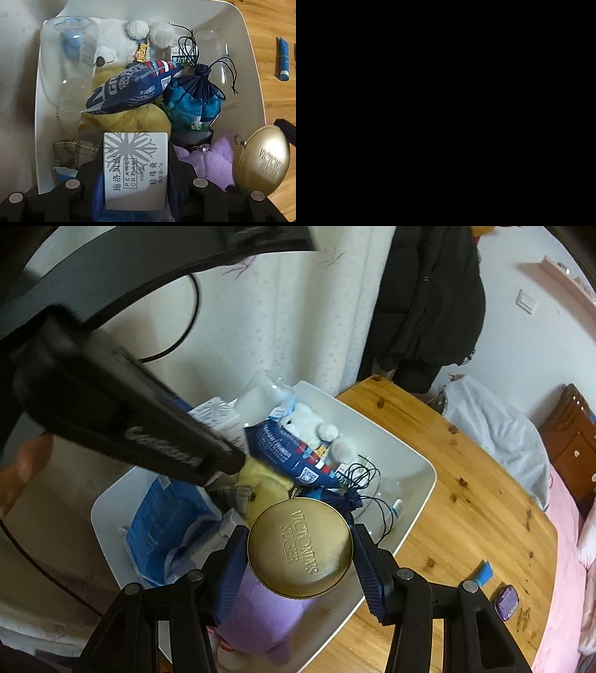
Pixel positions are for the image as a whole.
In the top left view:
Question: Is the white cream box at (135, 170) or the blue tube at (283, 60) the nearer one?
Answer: The nearer one is the white cream box.

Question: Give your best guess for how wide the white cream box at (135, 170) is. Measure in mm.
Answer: Around 33 mm across.

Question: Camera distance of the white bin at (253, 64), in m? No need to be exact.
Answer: 0.18 m.

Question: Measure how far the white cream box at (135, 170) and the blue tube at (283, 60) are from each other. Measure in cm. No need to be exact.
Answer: Around 35 cm.

